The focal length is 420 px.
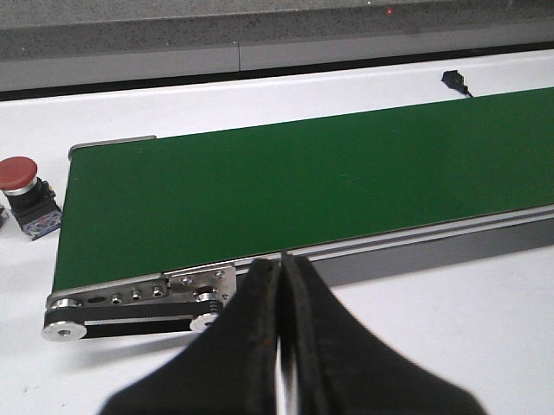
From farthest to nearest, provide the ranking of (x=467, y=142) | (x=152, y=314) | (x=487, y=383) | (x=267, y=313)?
1. (x=467, y=142)
2. (x=487, y=383)
3. (x=152, y=314)
4. (x=267, y=313)

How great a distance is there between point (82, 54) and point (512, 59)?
1.979 feet

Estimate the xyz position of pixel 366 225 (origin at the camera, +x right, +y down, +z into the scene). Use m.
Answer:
(0.072, 0.030, 0.342)

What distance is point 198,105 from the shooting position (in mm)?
550

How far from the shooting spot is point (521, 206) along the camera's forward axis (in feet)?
1.18

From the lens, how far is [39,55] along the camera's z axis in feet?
1.69

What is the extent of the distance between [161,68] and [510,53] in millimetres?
525

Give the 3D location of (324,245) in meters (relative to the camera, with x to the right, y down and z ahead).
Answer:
(0.036, 0.045, 0.331)

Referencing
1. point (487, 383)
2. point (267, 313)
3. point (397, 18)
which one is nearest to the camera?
point (267, 313)

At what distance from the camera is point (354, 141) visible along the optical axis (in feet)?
1.34

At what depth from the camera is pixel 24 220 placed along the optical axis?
389 mm

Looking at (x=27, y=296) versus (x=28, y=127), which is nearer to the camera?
(x=27, y=296)

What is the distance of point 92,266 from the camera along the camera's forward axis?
31.2 cm

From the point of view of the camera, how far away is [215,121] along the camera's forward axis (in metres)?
0.53

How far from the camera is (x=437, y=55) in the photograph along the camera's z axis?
2.104ft

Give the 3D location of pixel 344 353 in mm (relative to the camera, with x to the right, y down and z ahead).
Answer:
(11, 27, 71)

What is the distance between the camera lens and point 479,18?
600mm

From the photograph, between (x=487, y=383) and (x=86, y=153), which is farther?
(x=86, y=153)

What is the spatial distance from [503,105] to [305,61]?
0.876 ft

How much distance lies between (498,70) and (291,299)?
2.099ft

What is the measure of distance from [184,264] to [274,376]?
0.25 metres

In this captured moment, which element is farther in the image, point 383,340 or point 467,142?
point 467,142

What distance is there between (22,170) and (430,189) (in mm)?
351
